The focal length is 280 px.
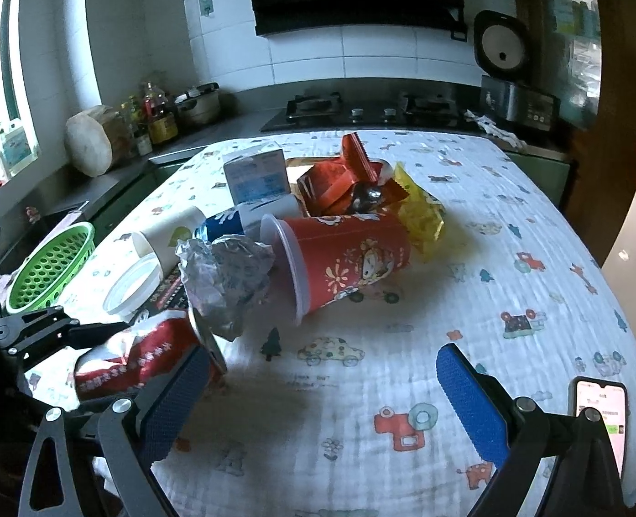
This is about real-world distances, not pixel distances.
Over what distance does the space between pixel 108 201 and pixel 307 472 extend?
0.919 meters

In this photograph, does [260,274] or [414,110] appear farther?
[414,110]

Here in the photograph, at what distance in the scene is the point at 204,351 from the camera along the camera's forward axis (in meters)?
0.107

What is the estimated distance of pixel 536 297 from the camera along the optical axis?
0.711 ft

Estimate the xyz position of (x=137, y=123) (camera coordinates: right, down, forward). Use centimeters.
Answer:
(-77.3, -58.5, 91.8)

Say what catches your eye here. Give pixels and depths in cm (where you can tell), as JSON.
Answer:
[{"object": "white carton", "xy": [258, 176], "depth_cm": 27.5}, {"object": "phone", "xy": [608, 416]}, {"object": "yellow wrapper", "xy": [422, 213], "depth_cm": 25.8}, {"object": "red cup", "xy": [344, 258], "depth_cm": 20.4}, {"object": "green basket", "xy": [48, 268]}]

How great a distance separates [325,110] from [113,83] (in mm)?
976

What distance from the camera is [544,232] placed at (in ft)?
0.954

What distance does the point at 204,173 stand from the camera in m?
0.557

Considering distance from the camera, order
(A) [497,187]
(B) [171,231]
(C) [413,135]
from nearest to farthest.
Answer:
1. (B) [171,231]
2. (A) [497,187]
3. (C) [413,135]

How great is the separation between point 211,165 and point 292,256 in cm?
52.1

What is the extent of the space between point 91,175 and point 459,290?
1.342 meters

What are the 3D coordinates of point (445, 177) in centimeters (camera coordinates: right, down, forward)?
(21.1, -13.7, 42.1)

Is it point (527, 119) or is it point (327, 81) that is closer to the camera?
point (527, 119)

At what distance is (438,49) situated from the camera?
35.77 inches

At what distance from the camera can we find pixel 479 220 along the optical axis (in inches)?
12.66

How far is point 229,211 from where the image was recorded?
25.7 centimetres

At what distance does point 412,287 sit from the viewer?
251 millimetres
